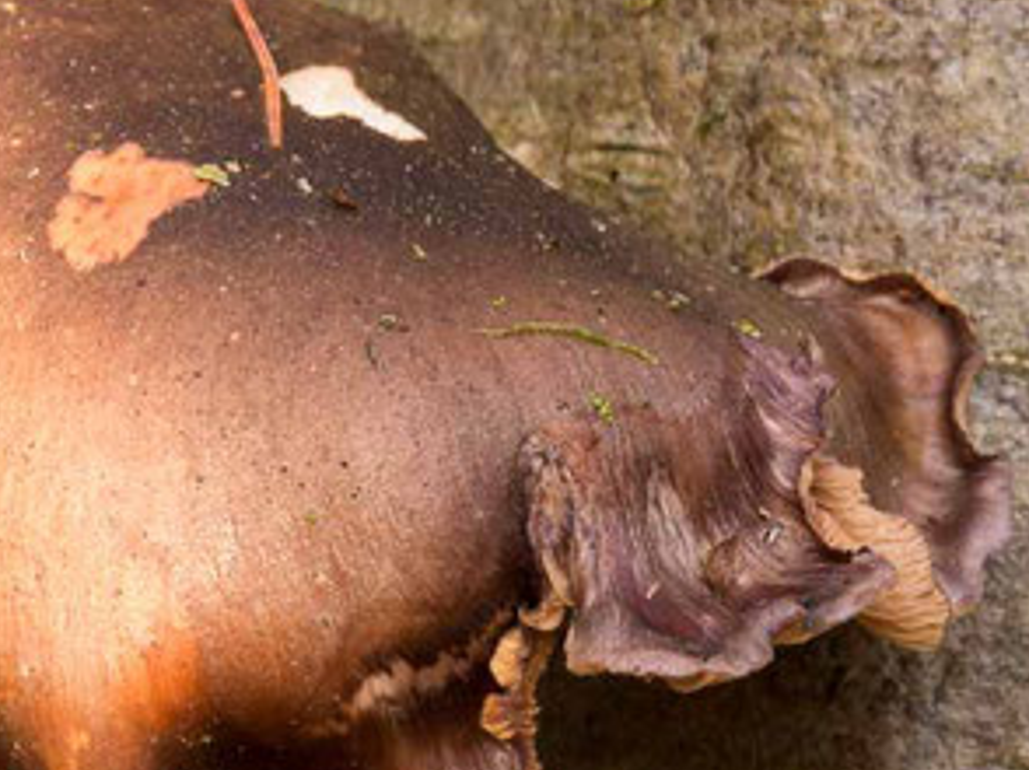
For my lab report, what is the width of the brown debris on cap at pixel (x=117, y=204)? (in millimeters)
Around 7mm across.
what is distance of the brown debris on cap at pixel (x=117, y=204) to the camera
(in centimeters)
Maybe 18.7cm.
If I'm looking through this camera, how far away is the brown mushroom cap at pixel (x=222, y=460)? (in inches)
6.9in or so.
